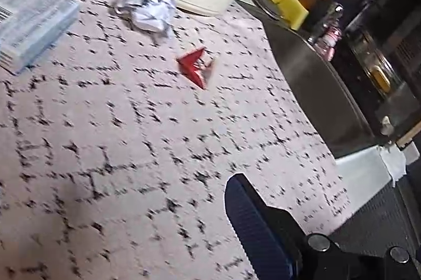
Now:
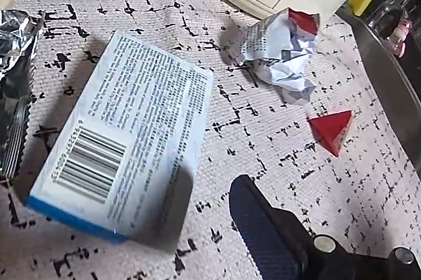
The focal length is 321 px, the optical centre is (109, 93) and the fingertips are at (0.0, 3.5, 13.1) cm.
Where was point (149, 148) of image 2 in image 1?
[24, 16]
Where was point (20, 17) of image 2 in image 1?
out of view
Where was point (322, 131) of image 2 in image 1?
[187, 66]
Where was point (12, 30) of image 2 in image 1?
out of view
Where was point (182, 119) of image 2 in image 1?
[49, 11]
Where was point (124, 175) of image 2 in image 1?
[7, 22]
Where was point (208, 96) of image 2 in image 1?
[73, 10]
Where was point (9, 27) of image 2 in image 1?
out of view
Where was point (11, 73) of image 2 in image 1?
out of view
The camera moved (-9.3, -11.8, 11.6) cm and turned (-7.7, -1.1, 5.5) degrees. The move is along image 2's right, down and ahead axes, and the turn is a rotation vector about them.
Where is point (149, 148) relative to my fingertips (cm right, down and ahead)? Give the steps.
In image 1: (24, 16)
Lens distortion: small
With the camera's turn undone = (24, 16) rotated by (7.7, 1.1, -5.5) degrees = (18, -22)
Disparity in y = -22 - 148 = -170 px
Pixels from centre = -22 - 93 = -115 px
Depth = (focal length · move down - pixels from centre · move ahead) / disparity = (321 · (-11.8) - (-115) · 11.6) / (-170) = (-3787.8 - (-1334)) / (-170) = -2453.8 / (-170) = 14.4 cm
Right of the camera = (x - centre x) · depth / focal length = (149 - 109) · 14.4 / 321 = 1.8 cm
Down from the camera = (y - centre y) · depth / focal length = (148 - 93) · 14.4 / 321 = 2.5 cm
Offset = (right, down, depth) - fingertips = (1.8, 2.5, 14.4) - (0.0, 3.5, 13.1) = (1.8, -1.0, 1.3) cm
Between the fingers? no
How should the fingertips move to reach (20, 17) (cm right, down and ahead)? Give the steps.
In image 1: out of view, so can't triangulate
Estimated depth ≈ 15.0 cm
Right of the camera ≈ -4.4 cm
Down from the camera ≈ -3.7 cm
Offset = (right, down, depth) - fingertips = (-4.4, -3.7, 15.0) - (0.0, 3.5, 13.1) = (-4.4, -7.2, 1.9) cm
Between the fingers? no
